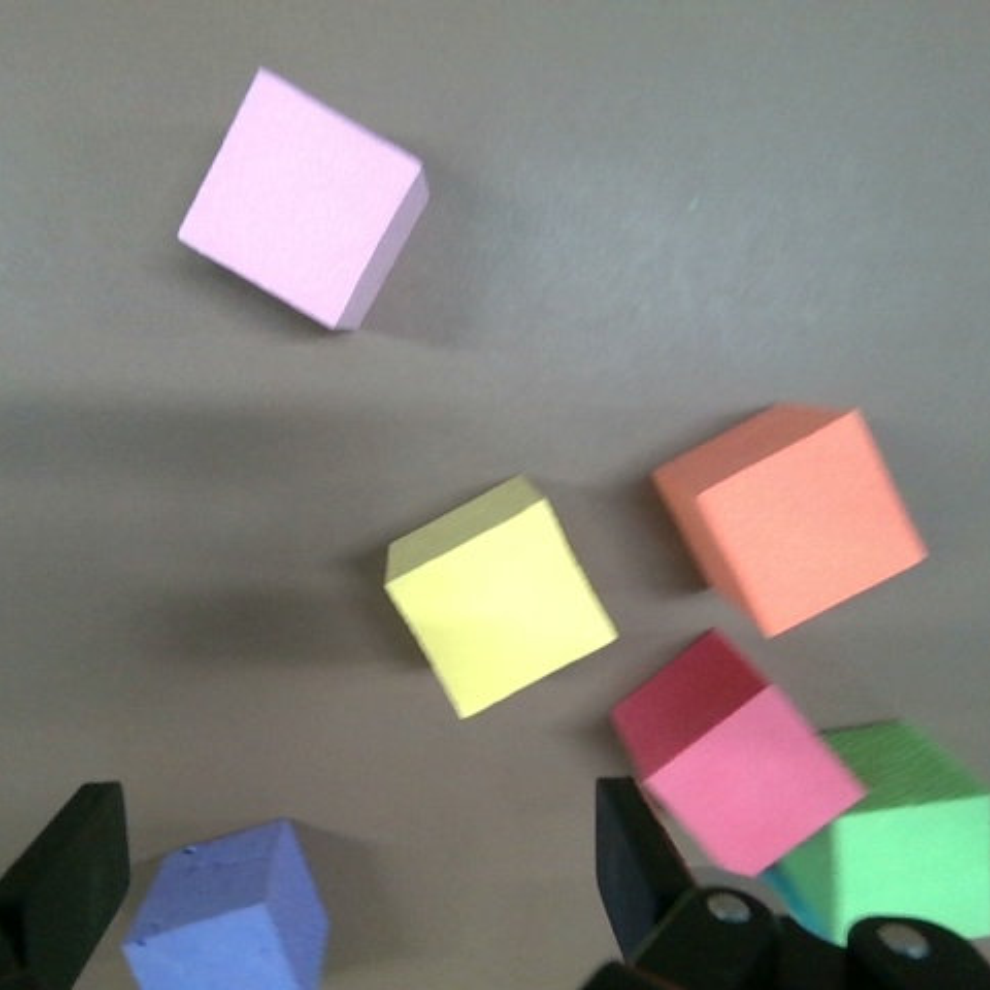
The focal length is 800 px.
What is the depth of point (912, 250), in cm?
31.1
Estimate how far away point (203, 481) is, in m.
0.34
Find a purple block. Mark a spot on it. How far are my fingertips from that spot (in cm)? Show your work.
Where the fingertips would meet: pixel (362, 788), depth ≈ 16.4 cm
Purple block: pixel (227, 916), depth ≈ 31.4 cm
Ahead = object depth - fingertip depth = 31.4 - 16.4 = 15.0 cm
Right of the fingertips ≈ -6.3 cm
Down from the fingertips ≈ 10.6 cm
Straight-line distance = √(ahead² + right² + down²) = √(15.0² + (-6.3)² + 10.6²) = 19.4 cm
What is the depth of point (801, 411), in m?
0.30
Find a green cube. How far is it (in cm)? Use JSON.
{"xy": [896, 836], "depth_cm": 30.0}
